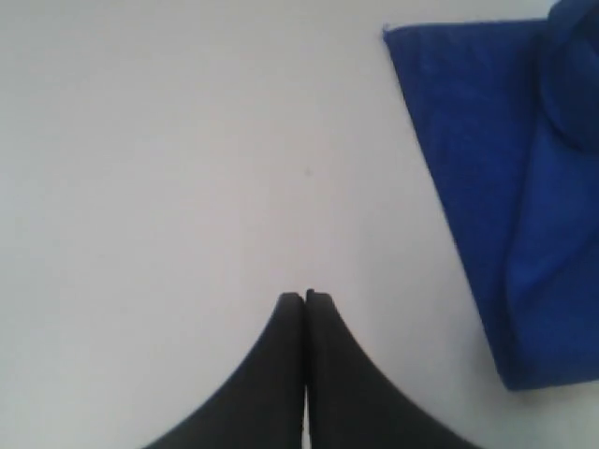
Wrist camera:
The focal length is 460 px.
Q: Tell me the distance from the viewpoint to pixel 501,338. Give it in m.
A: 0.273 m
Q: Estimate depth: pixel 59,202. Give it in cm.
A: 29.3 cm
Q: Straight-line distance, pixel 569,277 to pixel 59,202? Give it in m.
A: 0.325 m
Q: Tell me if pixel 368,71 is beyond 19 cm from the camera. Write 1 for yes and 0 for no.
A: 1
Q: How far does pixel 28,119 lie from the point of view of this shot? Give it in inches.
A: 12.6 in
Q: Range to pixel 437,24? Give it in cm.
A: 40.8 cm
